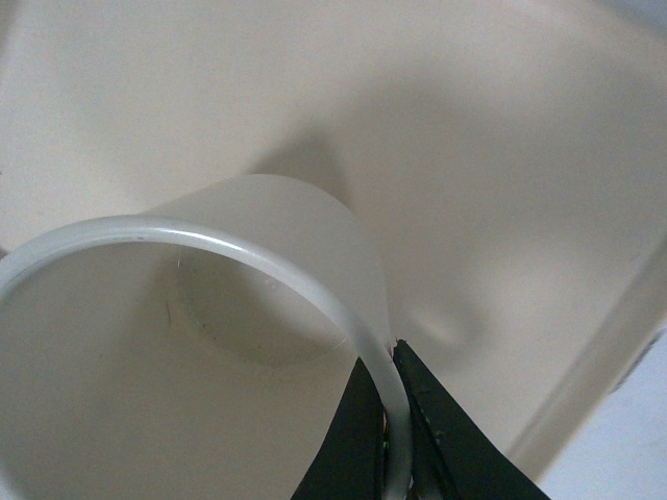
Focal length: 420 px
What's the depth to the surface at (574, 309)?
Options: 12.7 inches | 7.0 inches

7.0 inches

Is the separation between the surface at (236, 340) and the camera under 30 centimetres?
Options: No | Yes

Yes

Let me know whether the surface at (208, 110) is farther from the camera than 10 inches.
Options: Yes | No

No

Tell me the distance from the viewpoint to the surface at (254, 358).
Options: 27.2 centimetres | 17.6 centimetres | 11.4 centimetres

17.6 centimetres

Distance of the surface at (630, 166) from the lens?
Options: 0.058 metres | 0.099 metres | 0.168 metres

0.168 metres

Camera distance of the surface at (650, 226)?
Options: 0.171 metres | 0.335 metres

0.171 metres

